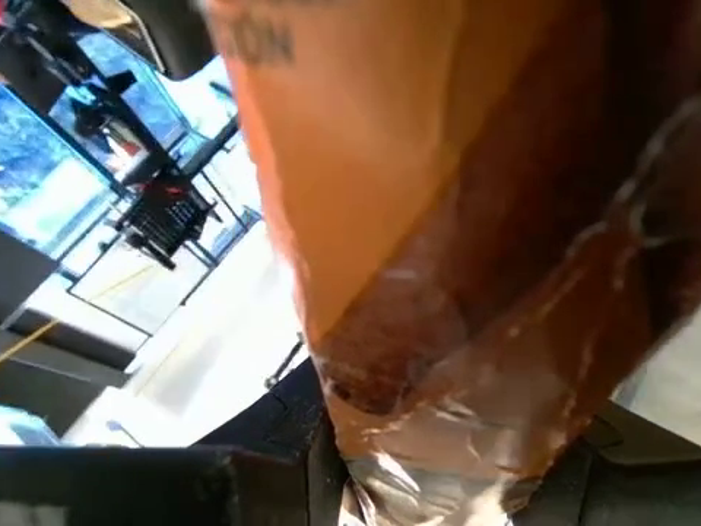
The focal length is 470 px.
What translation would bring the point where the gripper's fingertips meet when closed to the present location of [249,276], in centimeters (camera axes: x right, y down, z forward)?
(-97.6, 11.3, 444.1)

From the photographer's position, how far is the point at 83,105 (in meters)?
2.277

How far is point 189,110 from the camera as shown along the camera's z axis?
12.804 feet

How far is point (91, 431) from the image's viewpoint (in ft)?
13.506

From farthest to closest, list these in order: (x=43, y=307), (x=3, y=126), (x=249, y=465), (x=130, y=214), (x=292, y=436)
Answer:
1. (x=43, y=307)
2. (x=3, y=126)
3. (x=130, y=214)
4. (x=292, y=436)
5. (x=249, y=465)

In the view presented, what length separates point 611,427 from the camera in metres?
0.062

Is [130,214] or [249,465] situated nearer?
[249,465]

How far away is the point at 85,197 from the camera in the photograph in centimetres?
367.1

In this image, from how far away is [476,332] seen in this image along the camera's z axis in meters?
0.055

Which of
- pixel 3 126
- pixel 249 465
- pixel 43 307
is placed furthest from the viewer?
pixel 43 307

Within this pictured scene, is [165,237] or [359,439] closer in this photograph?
[359,439]

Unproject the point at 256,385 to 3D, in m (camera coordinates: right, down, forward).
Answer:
(-0.785, 1.023, 3.986)

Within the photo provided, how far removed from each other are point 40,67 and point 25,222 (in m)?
1.813

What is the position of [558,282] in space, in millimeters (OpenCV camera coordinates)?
(23, 2, 51)

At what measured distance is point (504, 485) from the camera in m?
0.072

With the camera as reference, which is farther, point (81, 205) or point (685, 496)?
point (81, 205)

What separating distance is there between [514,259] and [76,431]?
16.191 ft

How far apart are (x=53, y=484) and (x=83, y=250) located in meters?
4.207

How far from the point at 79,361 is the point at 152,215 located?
215.7 cm

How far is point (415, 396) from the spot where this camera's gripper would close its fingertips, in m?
0.046

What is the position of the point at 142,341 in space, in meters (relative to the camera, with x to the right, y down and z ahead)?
(-1.864, 0.703, 4.305)

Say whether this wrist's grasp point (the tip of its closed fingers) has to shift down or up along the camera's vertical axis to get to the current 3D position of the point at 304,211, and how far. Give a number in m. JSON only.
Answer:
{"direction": "up", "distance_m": 0.026}

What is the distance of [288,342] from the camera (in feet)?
13.569

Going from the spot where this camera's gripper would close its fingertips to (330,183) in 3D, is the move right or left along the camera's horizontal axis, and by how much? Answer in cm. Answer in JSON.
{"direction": "left", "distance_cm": 1.7}

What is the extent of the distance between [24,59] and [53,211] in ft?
6.056

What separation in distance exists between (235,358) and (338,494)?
4.264 meters

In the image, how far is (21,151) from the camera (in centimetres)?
330.4
